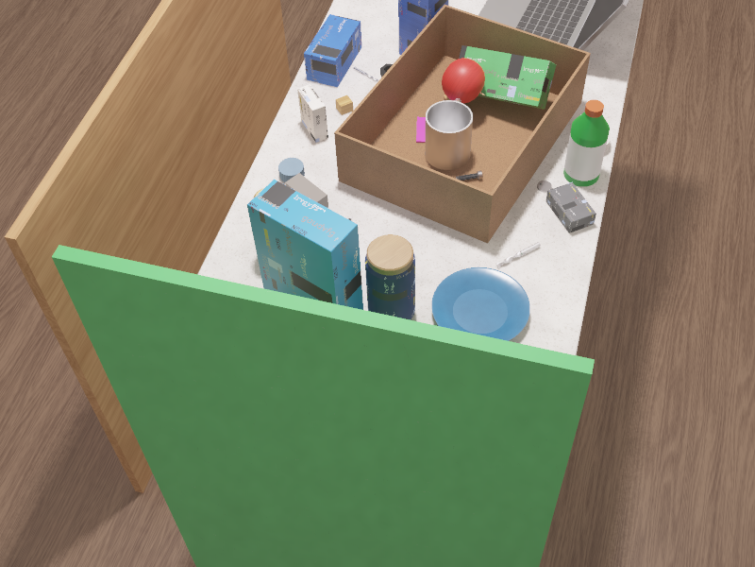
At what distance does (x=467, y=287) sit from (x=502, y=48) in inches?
21.14

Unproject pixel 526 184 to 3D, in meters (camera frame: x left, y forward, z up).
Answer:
(-0.265, 1.734, 0.176)

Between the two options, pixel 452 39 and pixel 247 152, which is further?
pixel 247 152

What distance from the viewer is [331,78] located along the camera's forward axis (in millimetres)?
1898

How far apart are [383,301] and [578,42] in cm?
75.3

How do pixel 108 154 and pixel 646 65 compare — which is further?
pixel 646 65

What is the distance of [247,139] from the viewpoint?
2.41 meters

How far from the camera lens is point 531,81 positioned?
177.1 cm

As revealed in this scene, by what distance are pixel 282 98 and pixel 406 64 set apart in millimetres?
865

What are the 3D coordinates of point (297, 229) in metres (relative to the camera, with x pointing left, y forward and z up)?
(0.113, 1.386, 0.077)

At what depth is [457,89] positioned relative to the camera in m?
1.76

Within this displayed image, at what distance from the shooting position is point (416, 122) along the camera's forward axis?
1.84 meters

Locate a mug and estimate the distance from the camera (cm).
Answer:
[445, 144], 170.7 cm

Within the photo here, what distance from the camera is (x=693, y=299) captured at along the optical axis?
250.2 cm

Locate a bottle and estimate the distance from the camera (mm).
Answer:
(586, 146), 1655 mm

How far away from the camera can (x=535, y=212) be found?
1700mm

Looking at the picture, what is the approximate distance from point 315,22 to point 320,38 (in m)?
1.39

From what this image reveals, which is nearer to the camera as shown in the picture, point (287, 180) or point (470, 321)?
point (470, 321)

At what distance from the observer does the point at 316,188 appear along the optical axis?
1705 millimetres
